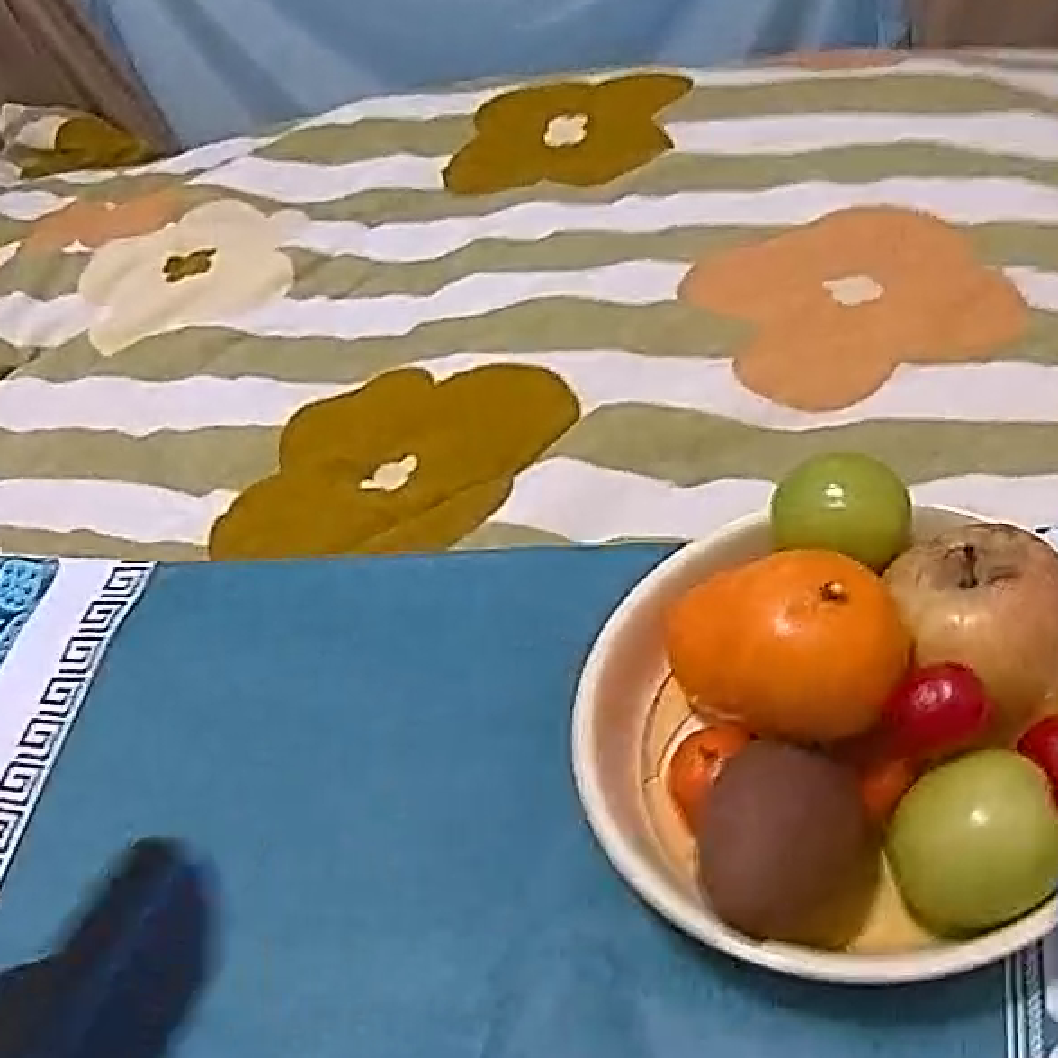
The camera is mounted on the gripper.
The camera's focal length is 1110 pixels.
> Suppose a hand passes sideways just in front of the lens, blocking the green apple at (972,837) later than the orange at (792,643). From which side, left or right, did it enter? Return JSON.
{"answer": "left"}
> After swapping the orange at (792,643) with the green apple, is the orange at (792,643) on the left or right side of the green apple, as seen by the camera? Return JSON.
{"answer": "right"}
